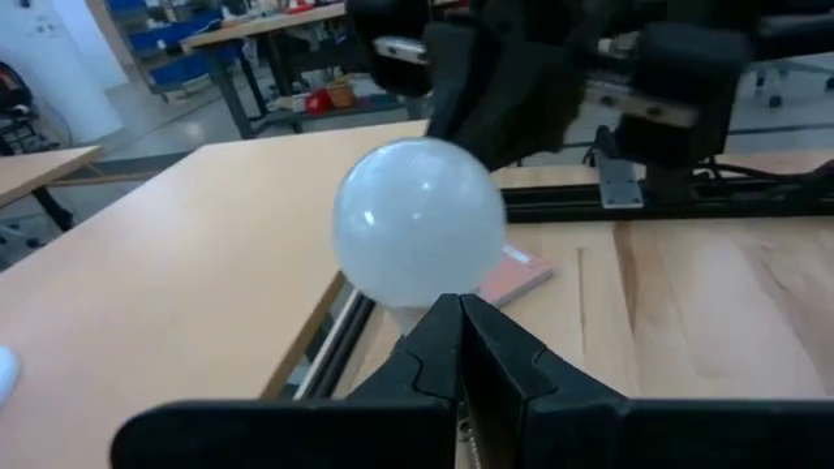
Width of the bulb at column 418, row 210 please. 5.5 centimetres
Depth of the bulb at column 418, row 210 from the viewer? 12.6 centimetres
